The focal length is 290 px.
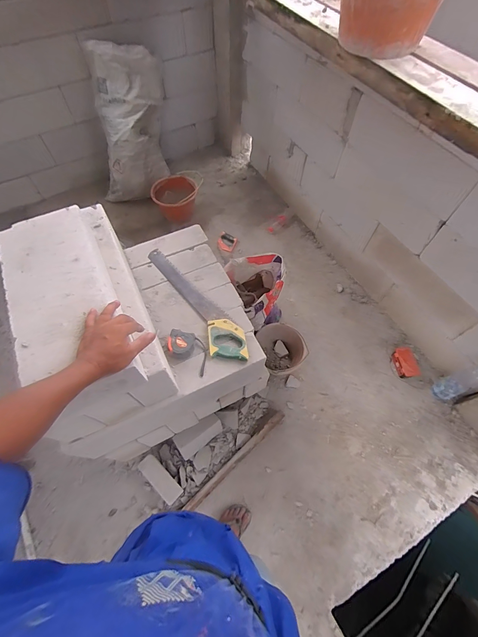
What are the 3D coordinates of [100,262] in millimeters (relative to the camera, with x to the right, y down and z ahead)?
(-319, -130, 678)

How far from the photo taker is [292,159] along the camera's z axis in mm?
1808

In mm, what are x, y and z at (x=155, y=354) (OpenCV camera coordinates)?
(-189, 82, 668)

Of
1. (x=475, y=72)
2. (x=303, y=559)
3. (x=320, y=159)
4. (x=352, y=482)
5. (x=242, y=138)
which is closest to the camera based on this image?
(x=475, y=72)

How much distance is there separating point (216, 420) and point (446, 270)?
1125 mm

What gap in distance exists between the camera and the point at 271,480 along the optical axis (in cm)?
124.6

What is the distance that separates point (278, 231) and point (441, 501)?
163.3 centimetres

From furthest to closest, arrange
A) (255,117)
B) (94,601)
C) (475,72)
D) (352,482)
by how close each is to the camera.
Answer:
(255,117)
(352,482)
(475,72)
(94,601)

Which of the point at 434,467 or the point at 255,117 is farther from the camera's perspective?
the point at 255,117

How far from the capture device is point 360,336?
5.129 feet

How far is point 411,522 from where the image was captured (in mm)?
1181

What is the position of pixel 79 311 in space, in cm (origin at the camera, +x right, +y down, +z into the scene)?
(-33.1, -1.4, 61.0)

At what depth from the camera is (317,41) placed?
0.780 m

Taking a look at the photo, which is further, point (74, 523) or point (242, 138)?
point (242, 138)

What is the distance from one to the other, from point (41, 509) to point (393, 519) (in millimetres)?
1420

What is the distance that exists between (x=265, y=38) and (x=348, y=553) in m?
2.387

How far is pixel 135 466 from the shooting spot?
4.096 ft

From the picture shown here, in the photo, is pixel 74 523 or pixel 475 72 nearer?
pixel 475 72

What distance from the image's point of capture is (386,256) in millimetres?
1467

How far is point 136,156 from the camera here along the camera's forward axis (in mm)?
1746

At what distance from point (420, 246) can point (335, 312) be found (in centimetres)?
51.2

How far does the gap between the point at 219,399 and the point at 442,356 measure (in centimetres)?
112.1

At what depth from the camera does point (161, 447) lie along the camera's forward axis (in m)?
1.274
